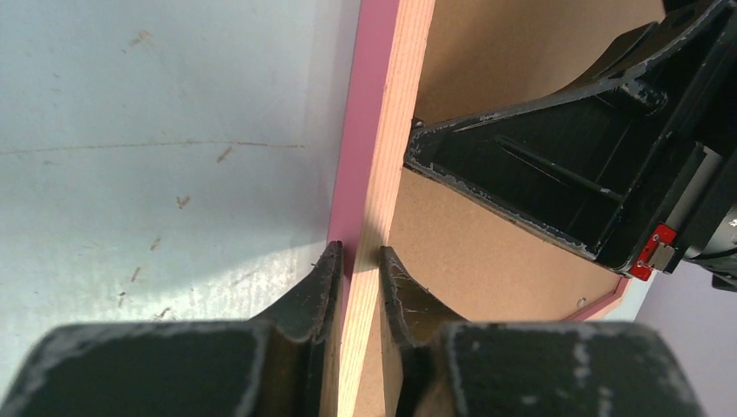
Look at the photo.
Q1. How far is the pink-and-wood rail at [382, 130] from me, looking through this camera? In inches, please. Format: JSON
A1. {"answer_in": 5.1}

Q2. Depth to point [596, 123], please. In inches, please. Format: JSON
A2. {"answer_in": 5.7}

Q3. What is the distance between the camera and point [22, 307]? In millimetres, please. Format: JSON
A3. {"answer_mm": 100}

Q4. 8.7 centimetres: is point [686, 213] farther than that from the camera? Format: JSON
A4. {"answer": true}

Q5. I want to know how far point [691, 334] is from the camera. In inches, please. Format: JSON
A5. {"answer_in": 25.6}

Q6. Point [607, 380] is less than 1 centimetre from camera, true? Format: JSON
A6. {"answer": false}

